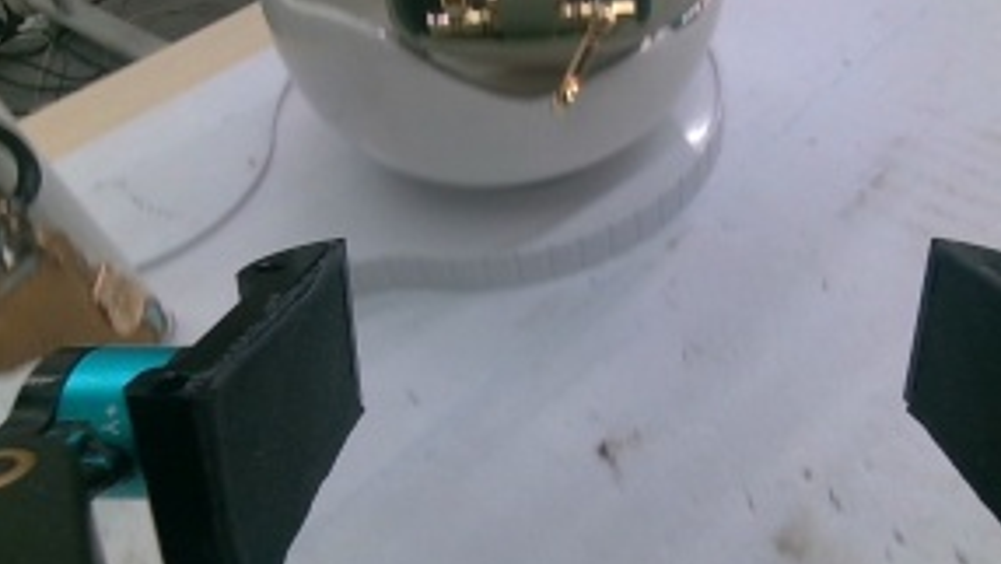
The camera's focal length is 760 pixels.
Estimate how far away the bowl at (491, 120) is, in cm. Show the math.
Real size ≈ 12.1 cm
Edge pixels: (267, 21), (715, 21)
Apparent size = 715 − 267 = 448 px
Depth = focal length × real size / apparent size = 760 × 12.1 / 448 = 20.5 cm
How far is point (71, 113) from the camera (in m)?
0.343
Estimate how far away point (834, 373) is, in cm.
21.2
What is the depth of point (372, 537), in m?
0.192
